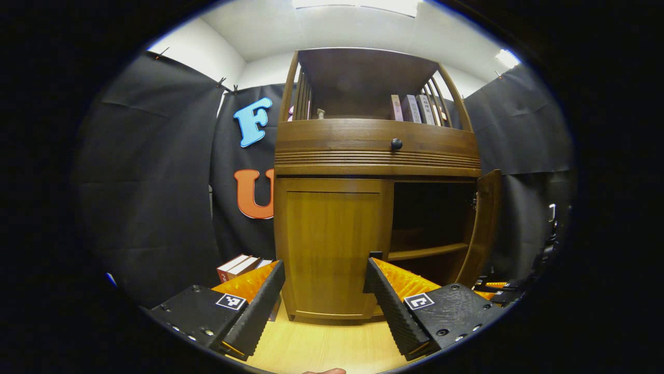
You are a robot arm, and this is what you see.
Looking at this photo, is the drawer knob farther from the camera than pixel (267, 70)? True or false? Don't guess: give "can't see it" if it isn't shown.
False.
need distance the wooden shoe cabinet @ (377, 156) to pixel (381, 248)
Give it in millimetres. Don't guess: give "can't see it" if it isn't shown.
241
